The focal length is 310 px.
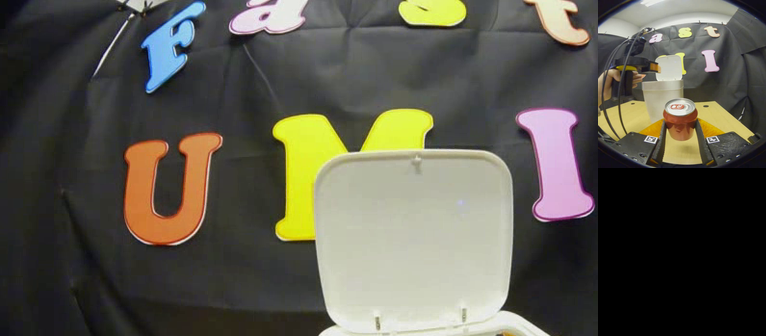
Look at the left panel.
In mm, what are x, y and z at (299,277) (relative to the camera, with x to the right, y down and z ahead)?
(-10, 234, 567)

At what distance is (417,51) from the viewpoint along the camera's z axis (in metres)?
0.66

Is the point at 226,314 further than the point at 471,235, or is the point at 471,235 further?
the point at 226,314

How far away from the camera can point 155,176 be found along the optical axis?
69.8 centimetres

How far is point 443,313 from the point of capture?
0.23m

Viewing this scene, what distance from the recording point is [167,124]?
72.9 centimetres

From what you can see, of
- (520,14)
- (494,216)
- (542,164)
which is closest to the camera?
(494,216)

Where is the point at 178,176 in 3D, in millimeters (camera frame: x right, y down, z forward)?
(-286, 11, 685)

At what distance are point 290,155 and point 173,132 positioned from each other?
0.32 meters

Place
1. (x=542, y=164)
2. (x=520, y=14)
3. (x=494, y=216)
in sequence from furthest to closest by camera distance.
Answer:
1. (x=520, y=14)
2. (x=542, y=164)
3. (x=494, y=216)

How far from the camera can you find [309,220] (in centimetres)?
59.9

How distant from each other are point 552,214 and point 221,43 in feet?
3.07

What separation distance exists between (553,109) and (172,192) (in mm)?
884

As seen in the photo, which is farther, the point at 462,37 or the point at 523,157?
the point at 462,37

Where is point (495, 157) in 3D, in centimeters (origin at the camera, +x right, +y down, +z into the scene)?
(16.9, -1.6, 23.0)

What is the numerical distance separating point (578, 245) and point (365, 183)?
55.3 centimetres

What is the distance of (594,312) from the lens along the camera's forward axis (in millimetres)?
353

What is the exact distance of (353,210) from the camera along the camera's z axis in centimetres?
25.7

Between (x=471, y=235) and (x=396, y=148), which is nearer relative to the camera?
(x=471, y=235)

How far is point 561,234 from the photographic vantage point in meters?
0.45

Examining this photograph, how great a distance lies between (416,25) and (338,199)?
2.156 ft

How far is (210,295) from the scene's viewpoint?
592 millimetres

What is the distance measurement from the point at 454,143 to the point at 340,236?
1.501 feet
